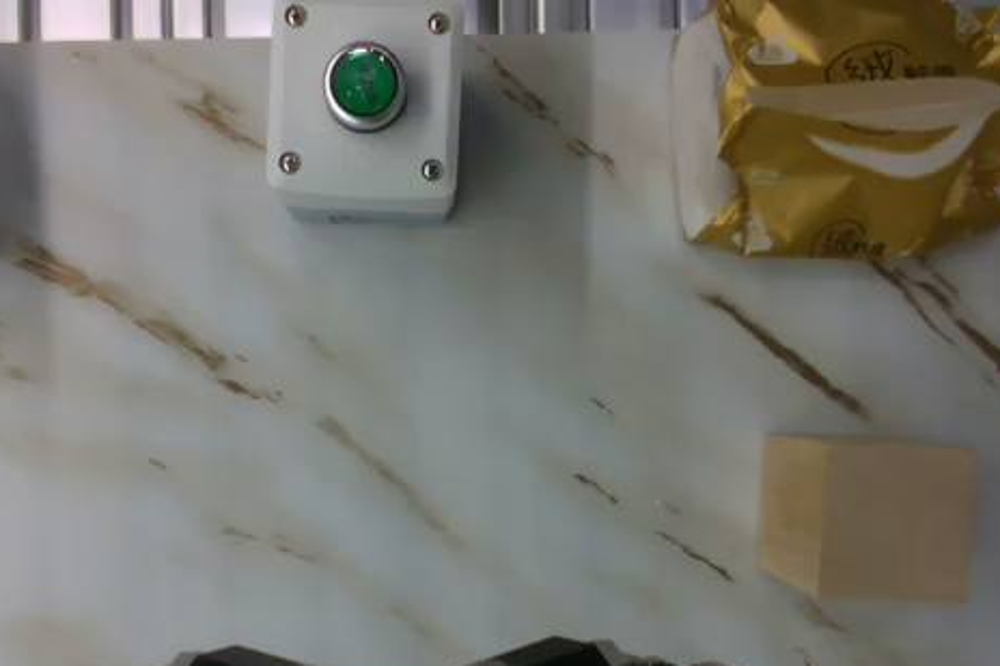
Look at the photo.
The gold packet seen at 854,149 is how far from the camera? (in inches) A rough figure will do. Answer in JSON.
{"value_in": 15}
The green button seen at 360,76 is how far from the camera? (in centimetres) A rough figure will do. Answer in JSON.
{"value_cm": 34}
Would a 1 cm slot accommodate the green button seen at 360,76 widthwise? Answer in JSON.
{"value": false}
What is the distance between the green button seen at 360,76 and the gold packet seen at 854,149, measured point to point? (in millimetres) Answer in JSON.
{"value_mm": 190}
